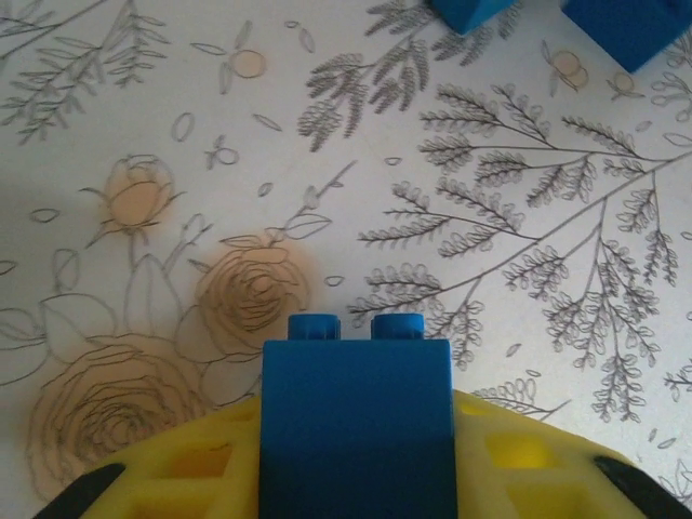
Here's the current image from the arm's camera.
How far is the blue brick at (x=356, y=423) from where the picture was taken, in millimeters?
69 millimetres
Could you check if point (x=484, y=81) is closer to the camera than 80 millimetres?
nope
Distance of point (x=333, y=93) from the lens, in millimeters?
119 millimetres
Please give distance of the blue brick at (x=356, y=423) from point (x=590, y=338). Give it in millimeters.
80 millimetres
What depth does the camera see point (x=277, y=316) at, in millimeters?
104 millimetres
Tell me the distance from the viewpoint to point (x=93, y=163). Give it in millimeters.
105 millimetres
